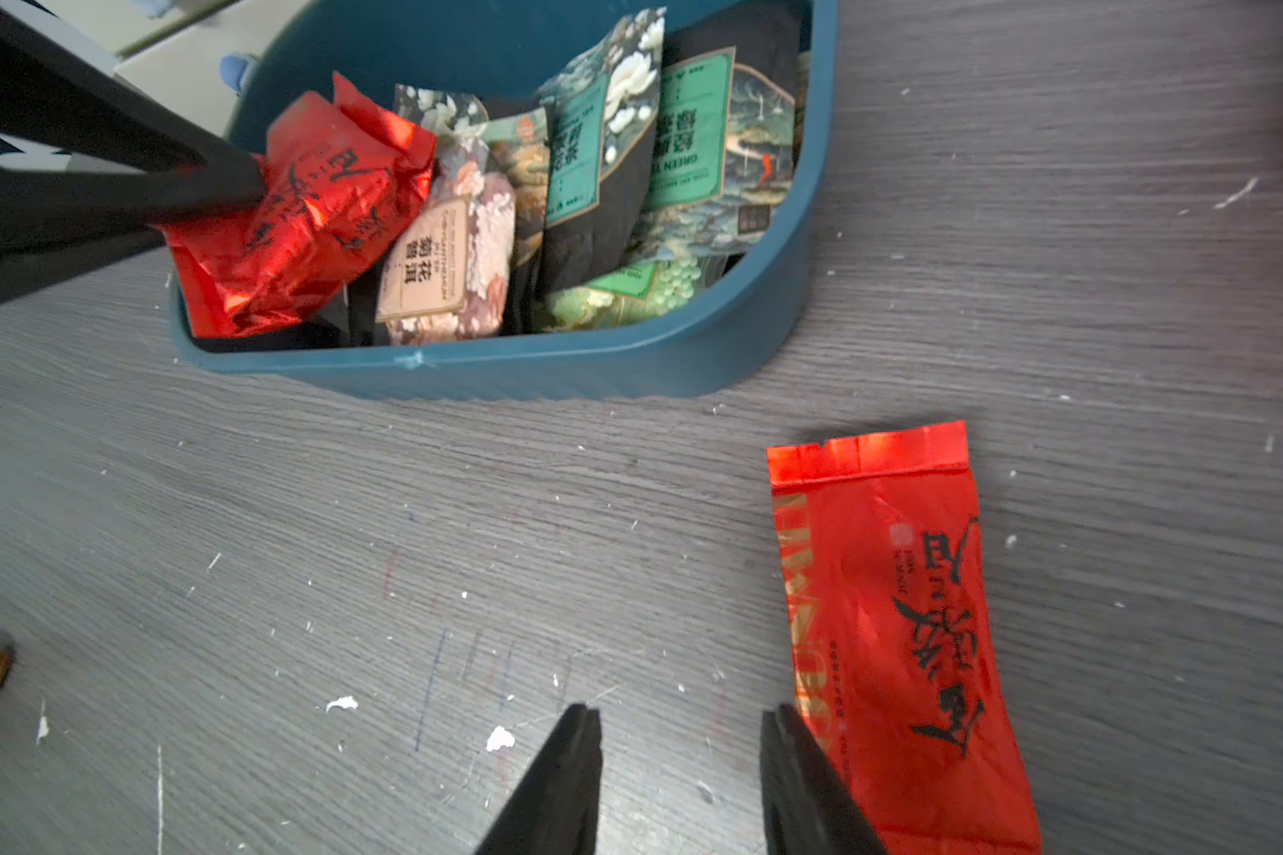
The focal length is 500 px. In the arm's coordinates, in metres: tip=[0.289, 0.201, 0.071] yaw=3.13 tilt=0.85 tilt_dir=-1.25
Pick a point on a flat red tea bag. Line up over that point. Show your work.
Flat red tea bag: pixel (899, 611)
Spot straight below the gripper: (764, 691)
Error right in the image: about 0.039 m
Error up in the image: about 0.020 m
Image right, in the arm's axes = (cos(yaw), sin(yaw)) = (cos(3.13), sin(3.13)) = (-1.000, 0.012)
Image up, in the arm's axes = (-sin(yaw), cos(yaw)) = (-0.012, -1.000)
Move = error right * image right + error up * image up = 0.039 * (-1.000, 0.012) + 0.020 * (-0.012, -1.000) = (-0.039, -0.020) m
New position = tip + move = (0.289, 0.201) + (-0.039, -0.020) = (0.250, 0.181) m
Length of the move = sqrt((-0.039)^2 + (-0.020)^2) = 0.044 m
Lined up before the move (within 0.02 m)? 0.044 >= 0.02, so no
